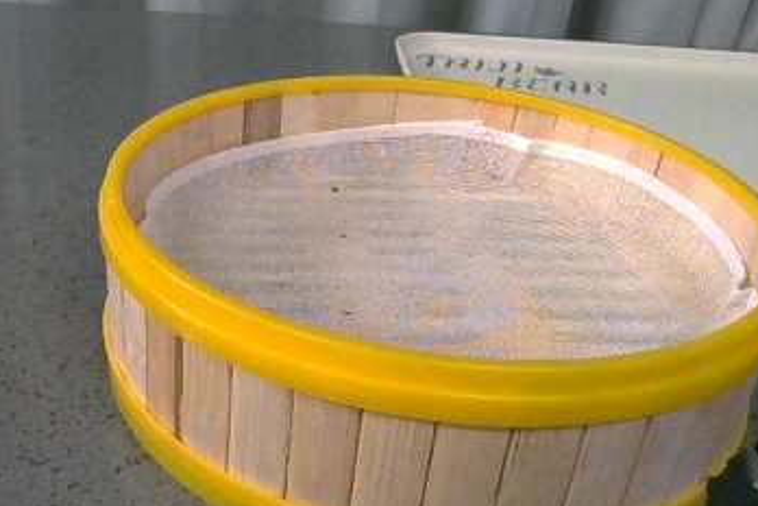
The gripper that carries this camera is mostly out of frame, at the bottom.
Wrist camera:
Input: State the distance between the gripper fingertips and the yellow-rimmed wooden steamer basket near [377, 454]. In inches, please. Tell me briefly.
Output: 4 in, roughly.
